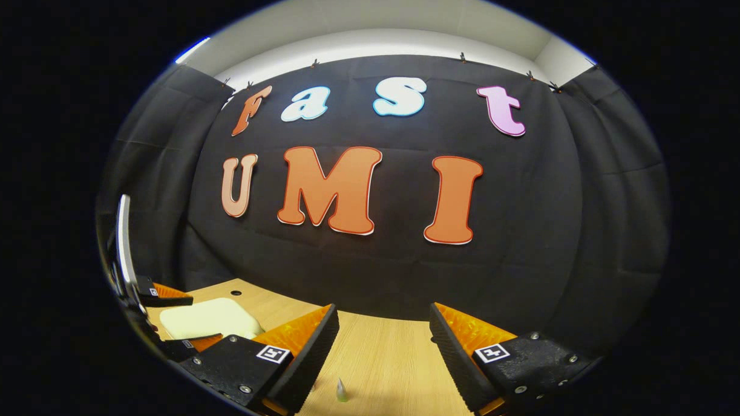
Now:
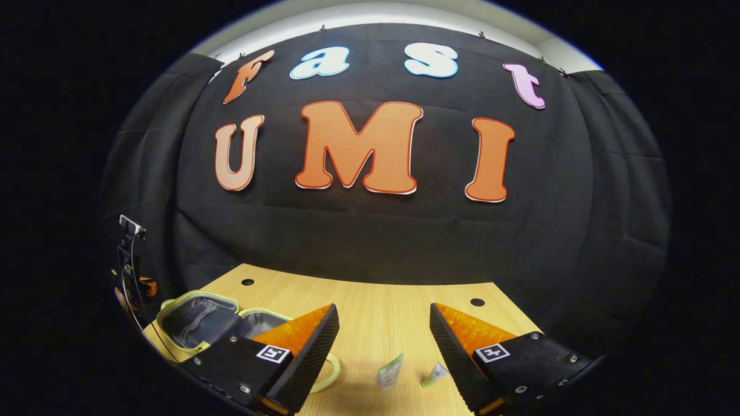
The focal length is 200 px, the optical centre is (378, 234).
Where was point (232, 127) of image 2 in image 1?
[235, 161]
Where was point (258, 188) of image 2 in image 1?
[251, 218]
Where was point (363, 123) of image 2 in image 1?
[330, 168]
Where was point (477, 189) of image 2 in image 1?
[437, 231]
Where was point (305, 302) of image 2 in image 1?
[279, 317]
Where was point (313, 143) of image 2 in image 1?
[291, 185]
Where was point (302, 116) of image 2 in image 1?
[285, 159]
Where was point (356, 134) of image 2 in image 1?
[323, 178]
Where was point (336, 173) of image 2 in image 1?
[307, 212]
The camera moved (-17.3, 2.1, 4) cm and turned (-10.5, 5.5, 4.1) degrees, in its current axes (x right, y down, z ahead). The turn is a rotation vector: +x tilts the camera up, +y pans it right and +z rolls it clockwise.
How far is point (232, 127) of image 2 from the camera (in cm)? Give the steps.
Match in image 1: (235, 161)
Lens distortion: too large to triangulate
Depth by eye ≈ 47.1 cm
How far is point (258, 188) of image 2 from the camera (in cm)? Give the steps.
Match in image 1: (251, 218)
Lens distortion: too large to triangulate
Depth by eye ≈ 56.0 cm
